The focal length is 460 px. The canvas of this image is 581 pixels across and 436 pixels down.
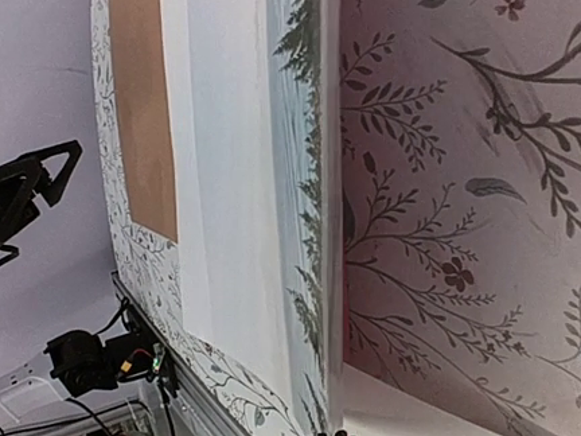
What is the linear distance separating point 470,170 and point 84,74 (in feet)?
2.418

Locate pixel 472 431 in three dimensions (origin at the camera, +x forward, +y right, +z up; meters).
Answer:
(0.175, 0.079, -0.094)

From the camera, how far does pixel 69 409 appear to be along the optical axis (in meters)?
0.812

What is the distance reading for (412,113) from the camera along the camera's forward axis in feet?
0.567

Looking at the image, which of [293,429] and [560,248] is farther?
[293,429]

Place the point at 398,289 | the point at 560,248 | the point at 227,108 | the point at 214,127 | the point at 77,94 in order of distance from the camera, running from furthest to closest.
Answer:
1. the point at 77,94
2. the point at 214,127
3. the point at 227,108
4. the point at 398,289
5. the point at 560,248

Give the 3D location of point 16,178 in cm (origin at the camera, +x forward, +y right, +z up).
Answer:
(36.7, -25.0, 3.6)

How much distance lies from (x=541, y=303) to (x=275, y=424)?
26.9cm

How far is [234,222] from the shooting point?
1.032 feet

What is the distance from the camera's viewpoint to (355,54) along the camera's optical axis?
191mm

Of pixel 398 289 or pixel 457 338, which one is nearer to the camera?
pixel 457 338

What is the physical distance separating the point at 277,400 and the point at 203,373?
0.168m

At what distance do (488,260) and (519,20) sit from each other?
0.280 ft

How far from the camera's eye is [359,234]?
0.214 m

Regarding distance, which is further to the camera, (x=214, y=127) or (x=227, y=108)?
(x=214, y=127)

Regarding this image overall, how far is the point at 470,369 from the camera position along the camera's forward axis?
172 mm

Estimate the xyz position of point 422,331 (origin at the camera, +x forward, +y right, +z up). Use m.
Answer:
(0.191, 0.058, -0.050)

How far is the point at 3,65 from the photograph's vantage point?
2.066 ft

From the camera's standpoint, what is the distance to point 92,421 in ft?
2.693

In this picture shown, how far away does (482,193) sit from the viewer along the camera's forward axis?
6.04 inches

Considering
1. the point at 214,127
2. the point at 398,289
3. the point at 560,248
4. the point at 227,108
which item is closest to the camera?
the point at 560,248

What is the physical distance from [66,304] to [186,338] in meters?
0.405

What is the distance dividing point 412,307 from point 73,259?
71.4 cm
